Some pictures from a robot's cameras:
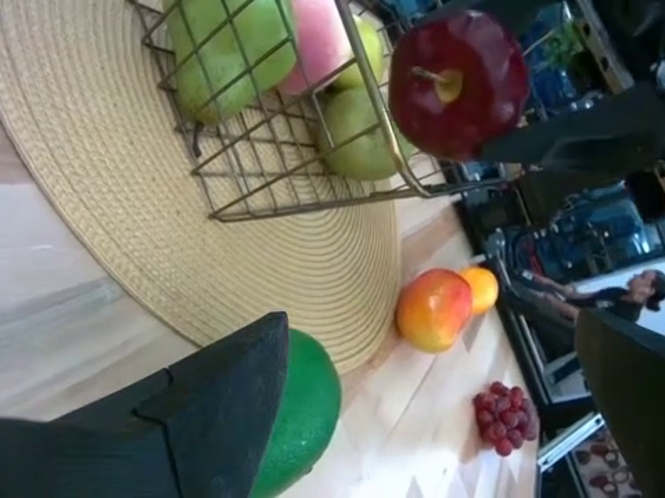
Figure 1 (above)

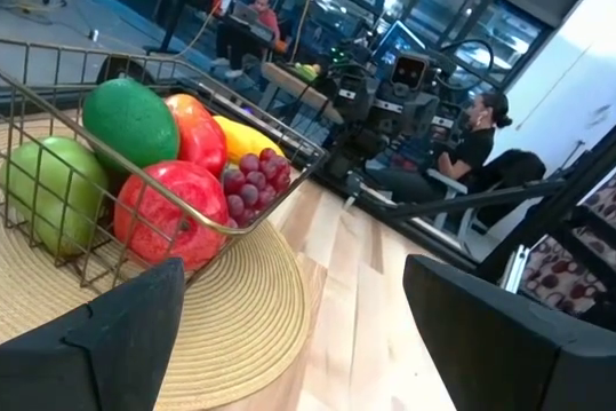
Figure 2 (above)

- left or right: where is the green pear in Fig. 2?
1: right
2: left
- 2
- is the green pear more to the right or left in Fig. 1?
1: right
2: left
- 2
